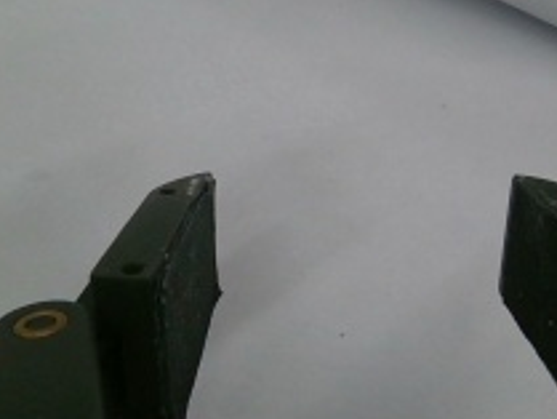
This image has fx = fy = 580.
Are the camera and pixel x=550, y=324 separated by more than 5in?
No.
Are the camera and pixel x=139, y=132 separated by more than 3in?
Yes.
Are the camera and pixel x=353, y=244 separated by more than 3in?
Yes.
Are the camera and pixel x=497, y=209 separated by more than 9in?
No.
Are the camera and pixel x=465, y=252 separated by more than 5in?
Yes.
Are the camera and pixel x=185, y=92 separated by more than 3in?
Yes.
